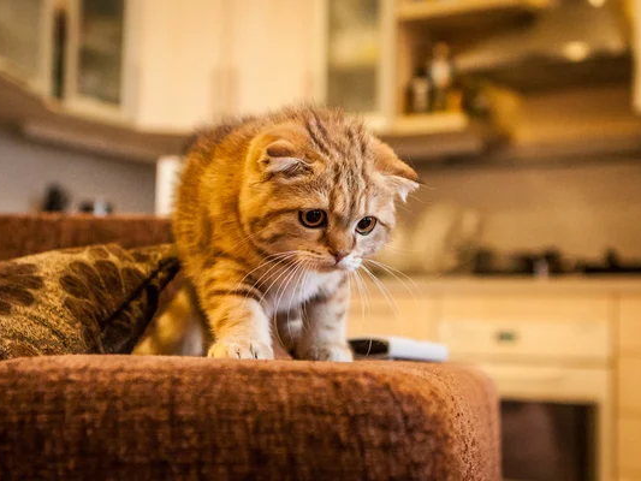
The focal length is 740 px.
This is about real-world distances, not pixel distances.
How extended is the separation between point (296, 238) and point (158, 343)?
0.26 m

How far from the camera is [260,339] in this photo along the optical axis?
0.90 metres

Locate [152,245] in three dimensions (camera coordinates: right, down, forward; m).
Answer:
(-0.26, 0.01, 1.12)

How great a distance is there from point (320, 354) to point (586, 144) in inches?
92.4

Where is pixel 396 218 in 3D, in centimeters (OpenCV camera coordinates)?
(11, -3, 107)

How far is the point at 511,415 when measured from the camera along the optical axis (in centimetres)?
257

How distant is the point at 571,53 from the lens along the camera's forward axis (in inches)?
107

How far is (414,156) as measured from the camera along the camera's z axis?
335 centimetres

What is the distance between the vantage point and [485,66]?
288cm

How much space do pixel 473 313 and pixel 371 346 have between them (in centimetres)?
174

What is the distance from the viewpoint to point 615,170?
301cm

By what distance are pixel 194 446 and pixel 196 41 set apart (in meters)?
3.08

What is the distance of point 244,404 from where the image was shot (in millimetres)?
561

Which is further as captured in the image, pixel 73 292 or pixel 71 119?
pixel 71 119

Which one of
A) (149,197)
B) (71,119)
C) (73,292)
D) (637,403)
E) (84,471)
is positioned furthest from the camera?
(149,197)

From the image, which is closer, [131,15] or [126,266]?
[126,266]

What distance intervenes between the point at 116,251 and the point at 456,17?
2.44 m

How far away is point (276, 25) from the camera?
3406mm

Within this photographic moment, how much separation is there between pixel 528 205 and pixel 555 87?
1.66ft

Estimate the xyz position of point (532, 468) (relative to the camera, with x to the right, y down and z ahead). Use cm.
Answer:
(71, 76, 248)

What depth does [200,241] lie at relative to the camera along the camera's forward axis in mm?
1018

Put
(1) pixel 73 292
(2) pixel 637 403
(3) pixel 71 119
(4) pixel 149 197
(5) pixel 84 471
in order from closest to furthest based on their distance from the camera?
(5) pixel 84 471 < (1) pixel 73 292 < (2) pixel 637 403 < (3) pixel 71 119 < (4) pixel 149 197

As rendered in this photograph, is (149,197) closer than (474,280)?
No
